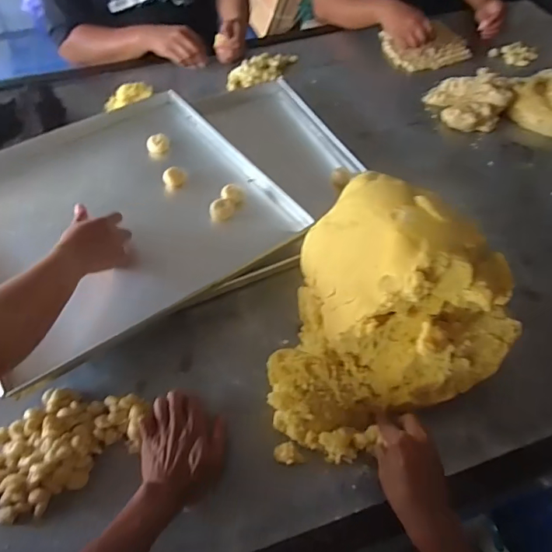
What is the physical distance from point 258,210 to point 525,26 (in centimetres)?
121.3

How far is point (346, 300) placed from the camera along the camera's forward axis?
1.880 feet

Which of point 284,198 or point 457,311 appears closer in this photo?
point 457,311

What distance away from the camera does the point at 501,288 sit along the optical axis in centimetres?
57.2

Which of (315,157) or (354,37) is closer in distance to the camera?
(315,157)

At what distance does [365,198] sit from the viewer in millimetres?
600

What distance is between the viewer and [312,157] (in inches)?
39.01

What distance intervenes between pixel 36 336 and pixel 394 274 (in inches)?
16.63

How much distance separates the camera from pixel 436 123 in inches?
39.38

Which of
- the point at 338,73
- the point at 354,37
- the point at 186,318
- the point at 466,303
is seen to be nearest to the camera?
the point at 466,303

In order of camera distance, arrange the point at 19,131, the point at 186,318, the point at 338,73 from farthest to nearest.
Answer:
the point at 338,73
the point at 19,131
the point at 186,318

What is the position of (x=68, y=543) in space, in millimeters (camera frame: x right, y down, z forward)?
(-249, 320, 554)

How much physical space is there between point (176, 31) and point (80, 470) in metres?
0.969

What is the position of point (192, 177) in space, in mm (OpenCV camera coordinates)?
(-151, -178, 837)

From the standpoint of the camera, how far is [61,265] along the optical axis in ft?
1.960

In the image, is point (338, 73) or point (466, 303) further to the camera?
point (338, 73)

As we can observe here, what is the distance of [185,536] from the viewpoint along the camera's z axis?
1.728ft

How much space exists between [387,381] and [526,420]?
7.69 inches

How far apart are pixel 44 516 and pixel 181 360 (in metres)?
0.246

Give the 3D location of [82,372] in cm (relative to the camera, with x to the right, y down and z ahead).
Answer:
(-27.0, 13.4, 64.5)

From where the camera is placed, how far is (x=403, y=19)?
1120 millimetres

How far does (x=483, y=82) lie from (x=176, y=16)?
0.810 m

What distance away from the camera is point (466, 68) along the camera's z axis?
1.152 metres
